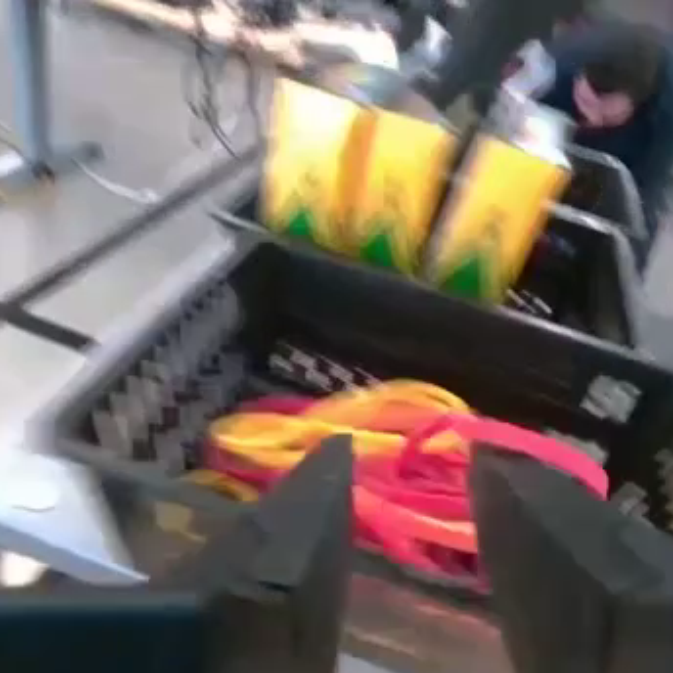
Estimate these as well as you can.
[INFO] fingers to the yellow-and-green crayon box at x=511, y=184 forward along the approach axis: 0.116 metres
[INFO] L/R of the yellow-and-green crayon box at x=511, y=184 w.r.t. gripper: right
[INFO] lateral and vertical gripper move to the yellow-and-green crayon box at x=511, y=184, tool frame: right: 0.039 metres, up: 0.038 metres
